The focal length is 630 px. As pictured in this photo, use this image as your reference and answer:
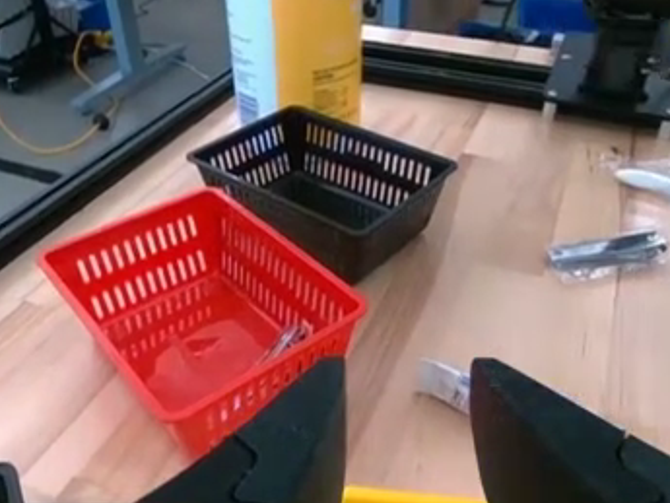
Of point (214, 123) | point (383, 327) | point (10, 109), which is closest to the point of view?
point (383, 327)

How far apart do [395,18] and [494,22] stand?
47.1 centimetres

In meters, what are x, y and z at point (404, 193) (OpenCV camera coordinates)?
(0.051, -0.042, 0.458)

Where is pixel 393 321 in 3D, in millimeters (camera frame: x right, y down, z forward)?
(35, 42, 377)

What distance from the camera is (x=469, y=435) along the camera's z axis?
30.8cm

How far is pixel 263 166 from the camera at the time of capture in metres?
0.487

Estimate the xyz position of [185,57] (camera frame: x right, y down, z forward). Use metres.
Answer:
(-0.707, -0.917, 3.047)

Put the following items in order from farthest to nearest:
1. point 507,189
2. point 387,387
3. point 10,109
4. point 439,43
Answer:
point 10,109 → point 439,43 → point 507,189 → point 387,387

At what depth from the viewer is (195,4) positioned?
3699mm

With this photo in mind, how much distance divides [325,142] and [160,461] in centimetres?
27.8

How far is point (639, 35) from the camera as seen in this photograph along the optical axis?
558 mm

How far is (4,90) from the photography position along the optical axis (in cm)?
280.9

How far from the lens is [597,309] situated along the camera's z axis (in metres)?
0.383

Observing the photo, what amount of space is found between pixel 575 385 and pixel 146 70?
285.1cm

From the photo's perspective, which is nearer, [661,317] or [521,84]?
[661,317]

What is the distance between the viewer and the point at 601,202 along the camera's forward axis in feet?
1.589

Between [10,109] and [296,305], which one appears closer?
[296,305]

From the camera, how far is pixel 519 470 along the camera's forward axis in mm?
80

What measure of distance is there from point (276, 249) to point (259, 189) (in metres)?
0.071

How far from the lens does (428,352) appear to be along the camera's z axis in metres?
0.355

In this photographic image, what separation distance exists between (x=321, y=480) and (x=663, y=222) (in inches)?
18.05

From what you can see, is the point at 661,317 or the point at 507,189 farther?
the point at 507,189

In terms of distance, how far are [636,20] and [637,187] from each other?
0.164m
